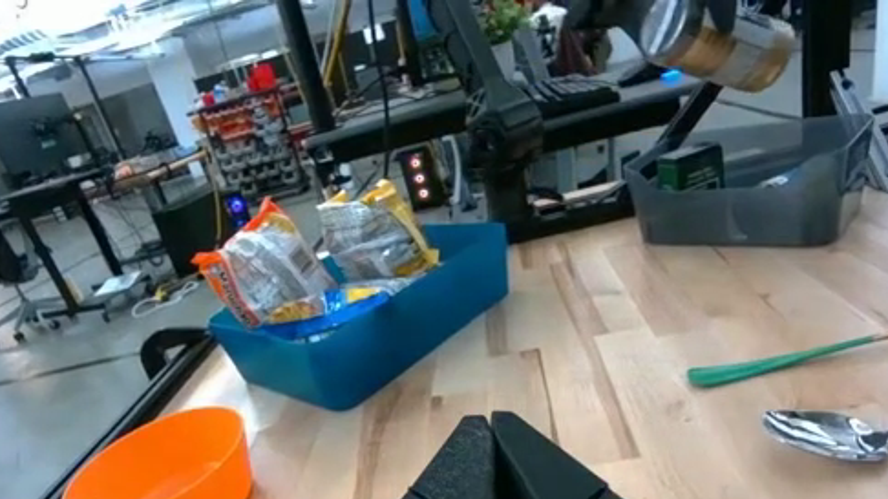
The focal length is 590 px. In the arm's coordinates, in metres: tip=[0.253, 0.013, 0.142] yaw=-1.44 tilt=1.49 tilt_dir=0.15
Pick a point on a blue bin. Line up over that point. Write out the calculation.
Blue bin: at (329, 371)
Spot straight below the gripper: below the image
Gap right in the image ≈ -0.126 m
Gap up in the image ≈ 0.313 m
Image right, in the arm's axes = (cos(yaw), sin(yaw)) = (cos(-1.44), sin(-1.44)) = (0.130, -0.991)
Image up, in the arm's axes = (-sin(yaw), cos(yaw)) = (0.991, 0.130)
Move = gap right × image right + gap up × image up = -0.126 × (0.130, -0.991) + 0.313 × (0.991, 0.130) = (0.294, 0.166) m
New position = tip + move = (0.253, 0.013) + (0.294, 0.166) = (0.547, 0.179) m
Distance to move = √(0.294² + 0.166²) = 0.338 m
Lined up before the move (within 0.02 m)? 0.338 ≥ 0.02, so no
